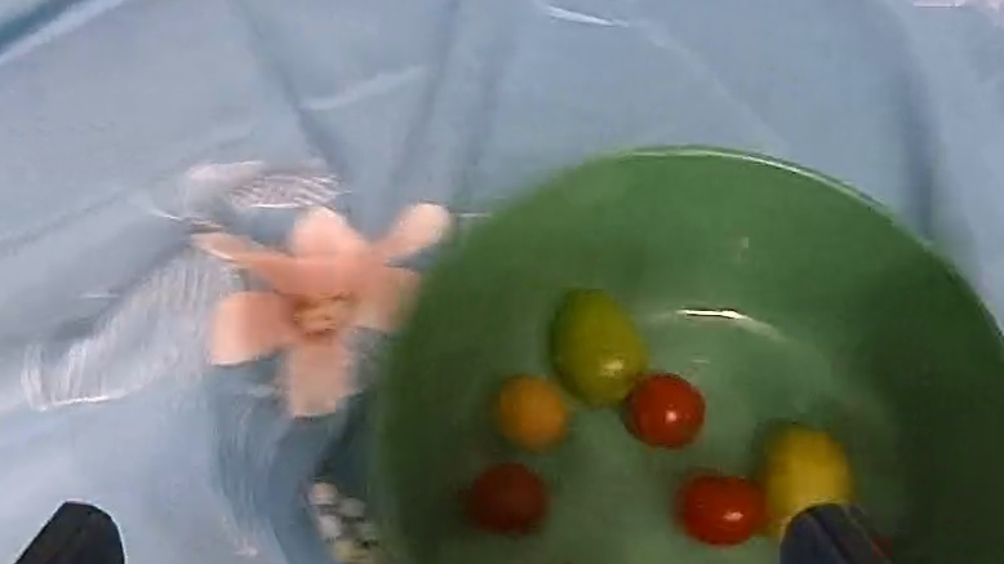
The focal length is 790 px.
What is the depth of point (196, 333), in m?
0.294
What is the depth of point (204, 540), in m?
0.274
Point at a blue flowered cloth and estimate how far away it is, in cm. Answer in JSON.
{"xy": [83, 208], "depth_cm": 35.7}
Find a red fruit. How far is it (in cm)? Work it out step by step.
Location: (506, 500)
Edge pixels: (466, 498), (549, 498)
Apparent size = 549 − 466 = 83 px
Physical size ≈ 2.8 cm
Depth = focal length × physical size / apparent size = 790 × 2.8 / 83 = 26.7 cm
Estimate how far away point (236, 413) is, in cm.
27.0
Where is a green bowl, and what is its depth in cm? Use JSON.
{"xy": [764, 284], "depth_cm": 29.4}
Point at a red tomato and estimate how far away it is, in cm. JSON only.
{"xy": [720, 511], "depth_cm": 25.6}
